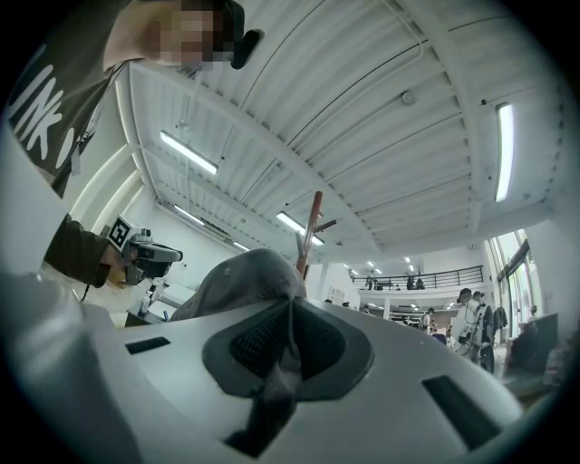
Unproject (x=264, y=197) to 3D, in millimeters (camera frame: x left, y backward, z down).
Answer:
(533, -2617, -649)

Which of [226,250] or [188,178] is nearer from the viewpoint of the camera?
[188,178]

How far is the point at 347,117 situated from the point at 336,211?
151.0 cm

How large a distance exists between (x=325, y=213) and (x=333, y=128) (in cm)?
147.8

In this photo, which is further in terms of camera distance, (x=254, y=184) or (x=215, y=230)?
(x=215, y=230)

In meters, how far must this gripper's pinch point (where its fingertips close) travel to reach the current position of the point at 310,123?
1.677

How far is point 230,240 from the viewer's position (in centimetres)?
503.5

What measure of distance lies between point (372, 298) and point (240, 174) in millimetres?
7222

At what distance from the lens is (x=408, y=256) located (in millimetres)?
2255

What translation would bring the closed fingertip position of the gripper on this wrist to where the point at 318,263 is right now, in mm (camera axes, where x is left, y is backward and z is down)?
(-822, -3890, 942)

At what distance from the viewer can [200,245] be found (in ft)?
15.409

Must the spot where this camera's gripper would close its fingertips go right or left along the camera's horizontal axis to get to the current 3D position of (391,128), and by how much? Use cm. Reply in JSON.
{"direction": "right", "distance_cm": 101.1}

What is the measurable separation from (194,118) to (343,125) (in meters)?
2.050

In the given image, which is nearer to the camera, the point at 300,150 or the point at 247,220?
the point at 300,150

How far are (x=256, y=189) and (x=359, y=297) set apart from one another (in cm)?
659.1

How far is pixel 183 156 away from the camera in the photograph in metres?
2.178

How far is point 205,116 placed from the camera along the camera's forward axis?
1385 millimetres

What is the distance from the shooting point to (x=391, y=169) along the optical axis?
136.5 centimetres

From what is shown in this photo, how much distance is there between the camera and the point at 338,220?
8.319 feet

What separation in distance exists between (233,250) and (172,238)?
7.978 ft

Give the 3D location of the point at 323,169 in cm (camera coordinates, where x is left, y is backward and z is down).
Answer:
(-43.7, -172.0, -80.7)

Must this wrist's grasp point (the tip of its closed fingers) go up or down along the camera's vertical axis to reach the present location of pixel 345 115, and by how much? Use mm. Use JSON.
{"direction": "up", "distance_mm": 1188}

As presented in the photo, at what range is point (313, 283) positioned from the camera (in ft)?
12.949

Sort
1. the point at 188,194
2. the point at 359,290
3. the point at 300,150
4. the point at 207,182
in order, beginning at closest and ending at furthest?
the point at 300,150 → the point at 207,182 → the point at 188,194 → the point at 359,290

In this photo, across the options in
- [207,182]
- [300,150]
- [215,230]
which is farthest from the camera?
[215,230]

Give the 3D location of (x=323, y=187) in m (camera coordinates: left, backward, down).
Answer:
(-0.445, -1.847, -0.604)

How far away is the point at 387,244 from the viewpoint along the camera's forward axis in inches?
104.39
